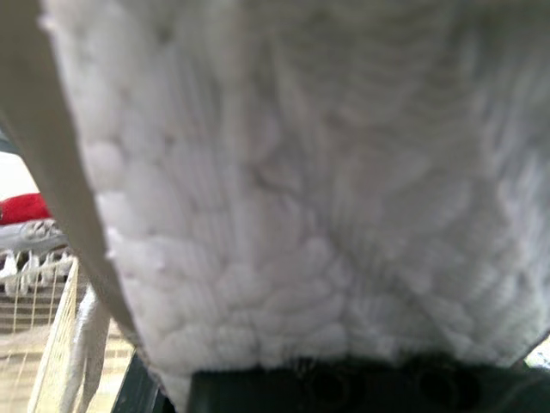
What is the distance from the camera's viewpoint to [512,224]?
2.04 inches

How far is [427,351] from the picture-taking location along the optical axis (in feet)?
0.201

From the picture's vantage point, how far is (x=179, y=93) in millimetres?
46

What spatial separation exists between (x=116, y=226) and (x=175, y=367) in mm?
29

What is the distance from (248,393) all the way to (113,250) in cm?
3.3

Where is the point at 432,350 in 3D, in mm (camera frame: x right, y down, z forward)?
(29, 26, 61)

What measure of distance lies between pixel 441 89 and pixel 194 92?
0.033m

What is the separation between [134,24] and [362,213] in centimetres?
4.0

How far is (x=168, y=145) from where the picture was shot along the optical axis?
0.156ft

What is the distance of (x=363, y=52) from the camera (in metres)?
0.043

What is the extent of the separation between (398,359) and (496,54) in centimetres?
5.2

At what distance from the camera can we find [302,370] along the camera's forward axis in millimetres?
61

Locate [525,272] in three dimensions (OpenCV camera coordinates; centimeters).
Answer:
(4.2, 1.0, 5.5)

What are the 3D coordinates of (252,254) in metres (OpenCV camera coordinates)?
(-0.004, 0.007, 0.052)

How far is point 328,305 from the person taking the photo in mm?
56

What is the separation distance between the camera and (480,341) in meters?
0.060

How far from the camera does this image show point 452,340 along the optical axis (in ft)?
0.197
